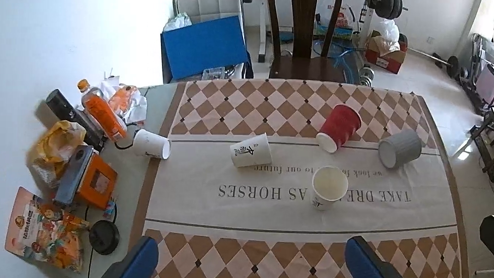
(1) To get to the orange bottle, must the white paper cup located at 253,151 move right or left in the picture?
Solution: left
(2) Is the width of the white paper cup located at 253,151 greater than 5 inches? (yes/no)
Solution: no
(3) For moving the white paper cup located at 253,151 to the orange bottle, state the direction in the image: up or down.
Solution: up
